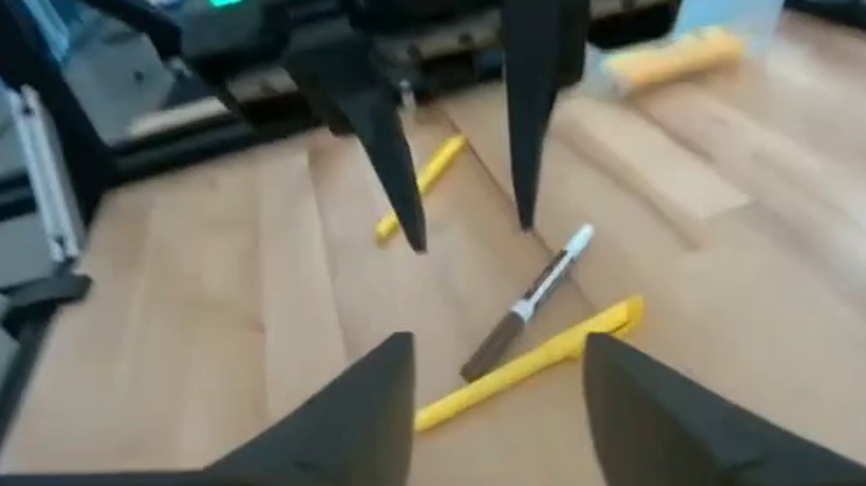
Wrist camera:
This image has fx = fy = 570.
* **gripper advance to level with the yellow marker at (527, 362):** 156 mm
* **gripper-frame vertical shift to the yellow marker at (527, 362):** down 95 mm
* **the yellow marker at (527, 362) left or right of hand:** right
